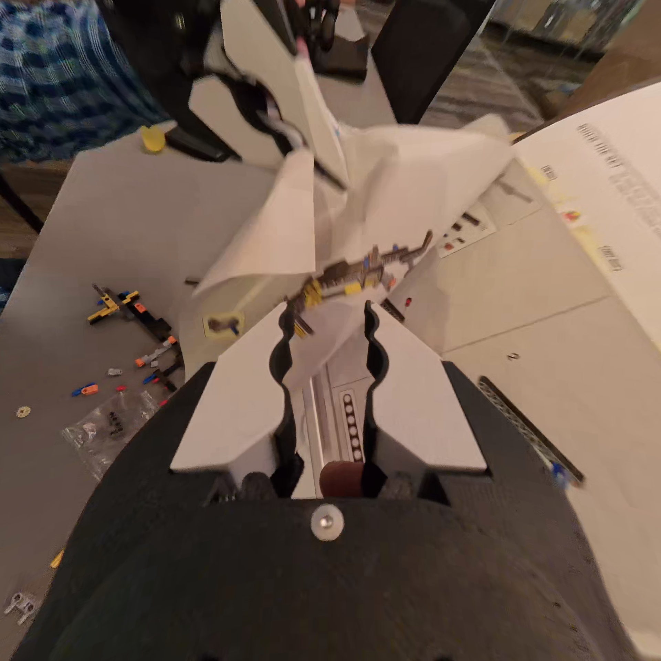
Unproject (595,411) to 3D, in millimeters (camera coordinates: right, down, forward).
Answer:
(134, 41, 140)

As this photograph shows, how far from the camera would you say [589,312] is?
15.3 cm

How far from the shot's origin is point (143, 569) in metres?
0.044

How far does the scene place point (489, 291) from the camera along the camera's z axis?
18.4cm

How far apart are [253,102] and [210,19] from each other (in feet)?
0.124

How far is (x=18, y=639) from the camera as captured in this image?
0.828 feet

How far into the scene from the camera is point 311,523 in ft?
0.162

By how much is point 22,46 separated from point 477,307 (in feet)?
1.359

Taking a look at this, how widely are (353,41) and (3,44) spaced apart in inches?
48.58

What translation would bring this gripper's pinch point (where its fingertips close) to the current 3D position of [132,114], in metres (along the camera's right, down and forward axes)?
(-0.191, -0.193, 0.115)

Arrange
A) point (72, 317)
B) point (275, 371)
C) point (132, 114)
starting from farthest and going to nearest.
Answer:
1. point (72, 317)
2. point (132, 114)
3. point (275, 371)

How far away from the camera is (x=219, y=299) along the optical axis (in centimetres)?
15.5

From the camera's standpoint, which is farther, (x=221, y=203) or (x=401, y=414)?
(x=221, y=203)

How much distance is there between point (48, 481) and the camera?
1.006 ft

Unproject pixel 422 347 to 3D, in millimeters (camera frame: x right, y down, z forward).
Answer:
(33, 6, 100)

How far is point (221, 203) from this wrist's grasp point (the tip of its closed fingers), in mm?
506

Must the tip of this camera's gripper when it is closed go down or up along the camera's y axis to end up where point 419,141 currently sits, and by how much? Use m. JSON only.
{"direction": "up", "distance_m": 0.106}

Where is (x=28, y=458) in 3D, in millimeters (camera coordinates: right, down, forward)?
(-340, 144, 312)

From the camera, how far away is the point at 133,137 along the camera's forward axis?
23.37 inches

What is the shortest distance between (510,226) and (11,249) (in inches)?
68.60

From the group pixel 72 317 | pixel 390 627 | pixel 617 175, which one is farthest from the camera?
pixel 72 317

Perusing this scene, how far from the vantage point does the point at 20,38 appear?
22.6 cm

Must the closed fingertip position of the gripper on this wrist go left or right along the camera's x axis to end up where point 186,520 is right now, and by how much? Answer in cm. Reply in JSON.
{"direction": "left", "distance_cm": 2.6}

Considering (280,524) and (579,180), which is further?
(579,180)

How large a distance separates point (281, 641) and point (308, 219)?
0.484 ft

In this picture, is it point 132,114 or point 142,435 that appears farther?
point 132,114

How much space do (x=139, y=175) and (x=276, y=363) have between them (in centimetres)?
64.7
